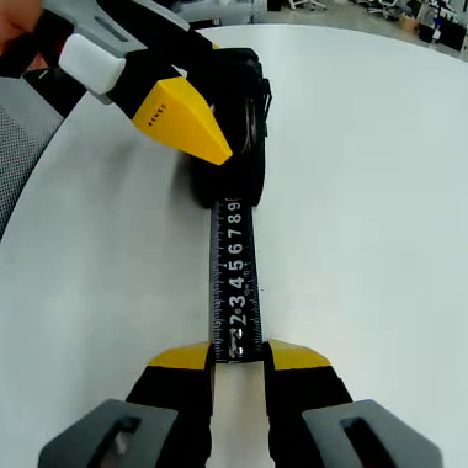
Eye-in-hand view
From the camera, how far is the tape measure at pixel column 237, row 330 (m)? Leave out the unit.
0.116
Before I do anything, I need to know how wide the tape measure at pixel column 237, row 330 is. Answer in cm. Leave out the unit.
2.4
